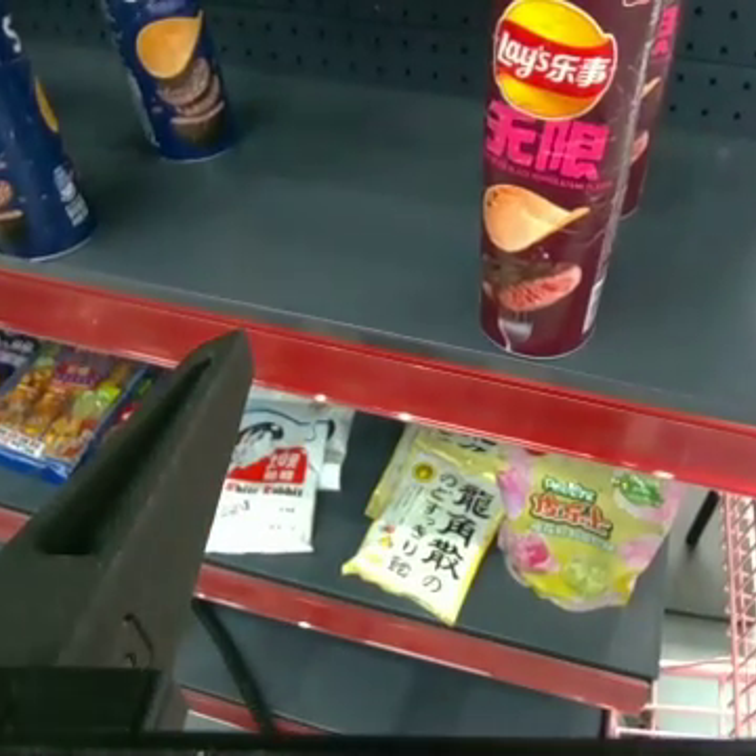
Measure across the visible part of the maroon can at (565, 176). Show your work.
Actual size ≈ 6.6 cm
Edges: (483, 170), (632, 182)
Apparent size = √((632 − 483)² + (182 − 170)²) = 149 px
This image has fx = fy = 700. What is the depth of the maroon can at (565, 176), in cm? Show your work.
Distance = focal length × actual size ÷ apparent size = 700 × 6.6 ÷ 149 = 31.0 cm
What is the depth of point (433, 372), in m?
0.381
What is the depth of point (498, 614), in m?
0.714
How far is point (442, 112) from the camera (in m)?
0.569
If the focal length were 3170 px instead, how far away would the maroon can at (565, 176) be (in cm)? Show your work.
Distance = focal length × actual size ÷ apparent size = 3170 × 6.6 ÷ 149 = 140.4 cm
